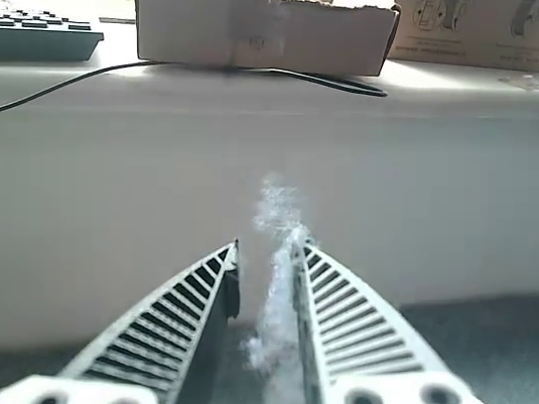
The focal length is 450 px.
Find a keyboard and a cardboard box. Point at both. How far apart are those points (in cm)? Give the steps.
Keyboard: pixel (7, 37), depth ≈ 29.1 cm
Cardboard box: pixel (254, 35), depth ≈ 31.1 cm
Gap across the image ≈ 15.7 cm
Depth gap = 31.1 - 29.1 = 2.0 cm
Total distance = sqrt(gap across the image^2 + depth gap^2) = sqrt(15.7^2 + 2.0^2) = 15.8 cm
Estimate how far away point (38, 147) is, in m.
0.335
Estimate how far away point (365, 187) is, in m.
0.425
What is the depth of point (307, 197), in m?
0.419
